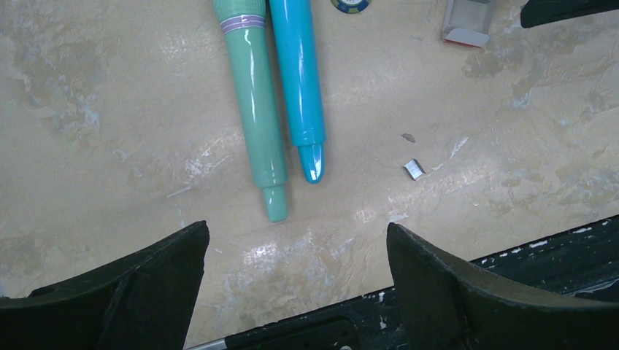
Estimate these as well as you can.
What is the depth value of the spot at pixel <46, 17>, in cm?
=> 27.9 centimeters.
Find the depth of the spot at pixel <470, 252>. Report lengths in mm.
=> Looks like 318 millimeters.
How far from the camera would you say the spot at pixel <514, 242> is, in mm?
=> 317 millimeters.
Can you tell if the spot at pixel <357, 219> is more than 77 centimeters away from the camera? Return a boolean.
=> False
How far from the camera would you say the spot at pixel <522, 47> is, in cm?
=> The depth is 28.8 centimeters.
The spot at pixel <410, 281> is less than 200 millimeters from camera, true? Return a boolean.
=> True
